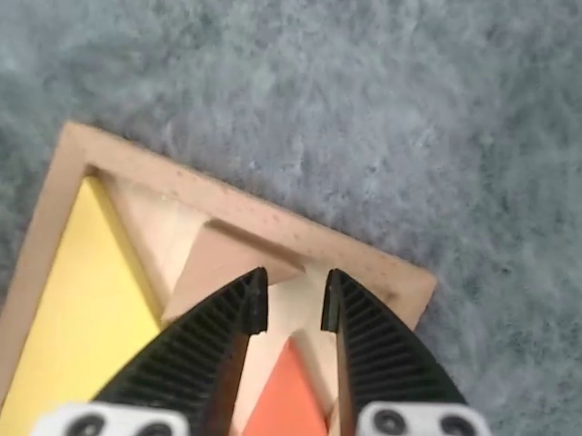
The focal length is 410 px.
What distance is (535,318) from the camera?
5.66 inches

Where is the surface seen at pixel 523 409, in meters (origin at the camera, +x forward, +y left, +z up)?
(0.150, -0.086, -0.071)

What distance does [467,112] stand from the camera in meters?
0.13

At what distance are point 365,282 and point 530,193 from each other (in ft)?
0.20

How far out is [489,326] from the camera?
0.14 metres

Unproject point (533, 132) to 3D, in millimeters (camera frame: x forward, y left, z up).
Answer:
(134, -79, 26)

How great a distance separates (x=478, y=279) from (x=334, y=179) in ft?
0.20

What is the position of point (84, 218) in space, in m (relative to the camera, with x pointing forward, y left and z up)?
(0.127, 0.062, -0.002)

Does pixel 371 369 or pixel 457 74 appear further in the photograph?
pixel 457 74

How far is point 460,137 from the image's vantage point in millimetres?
133

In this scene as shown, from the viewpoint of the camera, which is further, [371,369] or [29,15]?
[29,15]

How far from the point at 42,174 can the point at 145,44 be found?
0.05 metres

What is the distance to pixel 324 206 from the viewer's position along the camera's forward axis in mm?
135

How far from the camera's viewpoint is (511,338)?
144 millimetres

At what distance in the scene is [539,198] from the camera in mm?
137

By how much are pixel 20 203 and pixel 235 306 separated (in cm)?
7.9

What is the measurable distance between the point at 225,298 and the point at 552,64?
124mm

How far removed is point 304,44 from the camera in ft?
0.42

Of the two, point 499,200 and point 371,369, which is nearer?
point 371,369

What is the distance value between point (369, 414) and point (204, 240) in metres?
0.07

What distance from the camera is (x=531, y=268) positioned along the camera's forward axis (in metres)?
0.14
